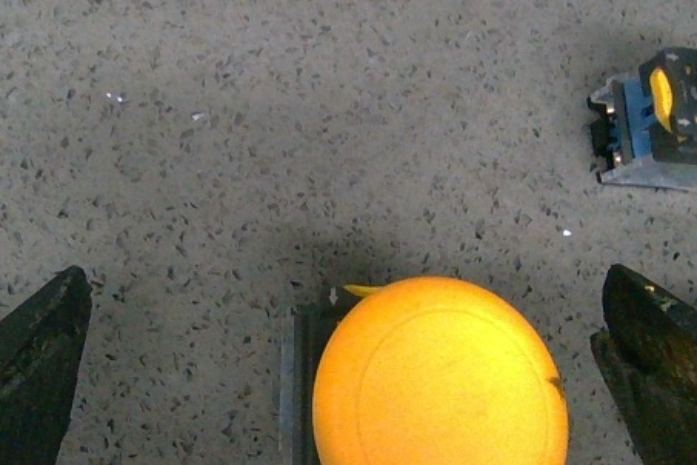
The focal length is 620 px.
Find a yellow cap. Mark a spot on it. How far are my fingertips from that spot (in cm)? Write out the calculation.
Where the fingertips would meet: pixel (335, 276), depth ≈ 10.2 cm
Yellow cap: pixel (440, 411), depth ≈ 8.3 cm
Forward = object depth − fingertip depth = 8.3 − 10.2 = -1.9 cm
Right of the fingertips ≈ 1.3 cm
Down from the fingertips ≈ 1.4 cm
Straight-line distance = √(forward² + right² + down²) = √((-1.9)² + 1.3² + 1.4²) = 2.7 cm
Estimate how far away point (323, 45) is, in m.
0.190
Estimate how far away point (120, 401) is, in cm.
15.0
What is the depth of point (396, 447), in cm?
8.1
